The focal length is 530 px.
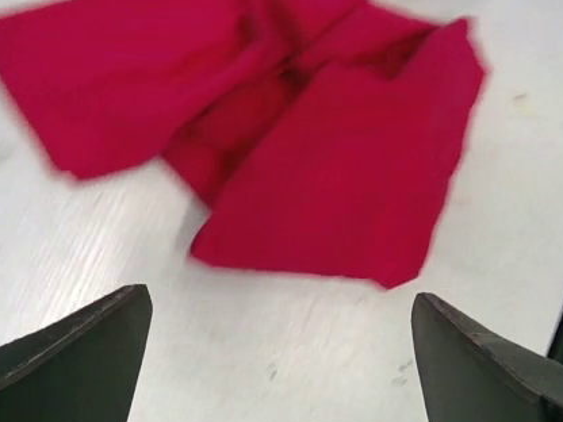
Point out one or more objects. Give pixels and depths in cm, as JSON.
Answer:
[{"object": "pink t-shirt", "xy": [260, 114], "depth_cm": 36.2}]

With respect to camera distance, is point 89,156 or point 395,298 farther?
point 395,298

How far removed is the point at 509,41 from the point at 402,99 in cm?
16.5

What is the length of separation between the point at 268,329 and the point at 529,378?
12.21 inches

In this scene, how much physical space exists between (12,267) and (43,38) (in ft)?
0.49

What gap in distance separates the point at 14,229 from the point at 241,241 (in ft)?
0.49

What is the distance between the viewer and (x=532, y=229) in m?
0.43

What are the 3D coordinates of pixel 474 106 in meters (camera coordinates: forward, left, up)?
(0.414, -0.150, 0.081)

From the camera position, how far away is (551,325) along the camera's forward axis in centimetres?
43.2

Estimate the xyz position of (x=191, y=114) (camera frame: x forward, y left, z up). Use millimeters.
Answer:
(370, 61, 66)

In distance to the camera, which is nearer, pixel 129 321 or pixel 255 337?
pixel 129 321

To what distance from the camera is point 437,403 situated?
118 mm

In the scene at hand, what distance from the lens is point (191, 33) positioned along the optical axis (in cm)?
37.5

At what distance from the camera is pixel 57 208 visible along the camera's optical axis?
357mm

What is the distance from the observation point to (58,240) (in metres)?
0.36

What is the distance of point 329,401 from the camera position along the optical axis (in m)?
0.39

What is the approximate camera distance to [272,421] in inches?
15.02

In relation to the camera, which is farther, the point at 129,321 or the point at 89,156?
the point at 89,156
